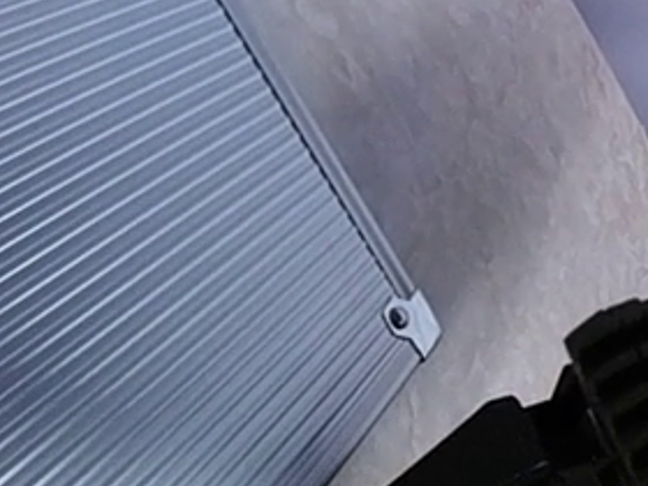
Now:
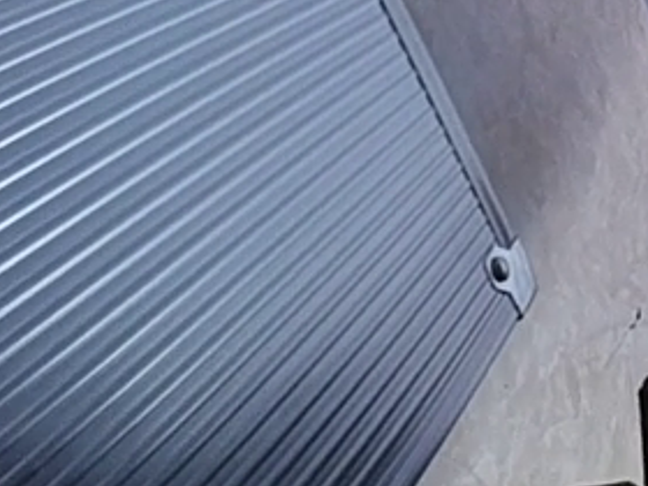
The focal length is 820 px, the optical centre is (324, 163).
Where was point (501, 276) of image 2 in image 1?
[400, 324]
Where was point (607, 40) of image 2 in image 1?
[561, 99]
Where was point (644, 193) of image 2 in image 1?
[606, 242]
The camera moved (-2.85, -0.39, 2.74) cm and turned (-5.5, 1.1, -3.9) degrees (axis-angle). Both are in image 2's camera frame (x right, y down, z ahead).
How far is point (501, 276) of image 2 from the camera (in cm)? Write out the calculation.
Same point in image 1: (400, 324)
Lens distortion: small
Corrected for the turn = (400, 324) rotated by (5.5, -1.1, 3.9) degrees = (375, 248)
Disparity in x = 375 - 501 = -126 px
Pixels from centre = 375 - 324 = 51 px
Depth = (focal length * move right - pixels from centre * move ahead) / disparity = (820 * (-2.85) - 51 * 2.74) / (-126) = (-2337 - 139.74) / (-126) = -2476.74 / (-126) = 19.7 cm
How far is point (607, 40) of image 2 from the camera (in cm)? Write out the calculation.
Same point in image 1: (561, 99)
Lens distortion: too large to triangulate
Estimated depth: about 48.2 cm
